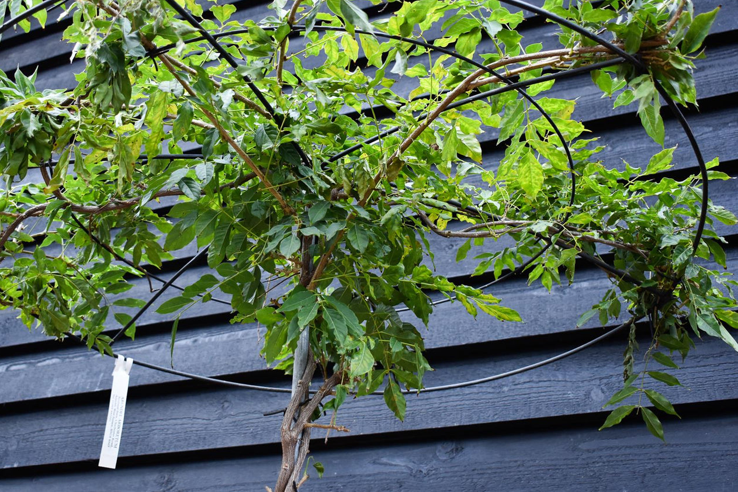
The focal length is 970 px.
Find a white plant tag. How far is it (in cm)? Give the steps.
Position in the image: (115, 412)
Edge pixels: (106, 467), (124, 357)
Size in the image = √((124 - 106)² + (467 - 357)²) = 111 px
True size ≈ 19.3 cm
Depth = focal length × true size / size in the image = 970 × 19.3 / 111 = 168.7 cm
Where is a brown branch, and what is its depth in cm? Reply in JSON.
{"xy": [5, 239], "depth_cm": 155.2}
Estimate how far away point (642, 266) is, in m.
1.59
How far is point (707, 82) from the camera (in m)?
2.09
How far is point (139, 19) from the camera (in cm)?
124.0
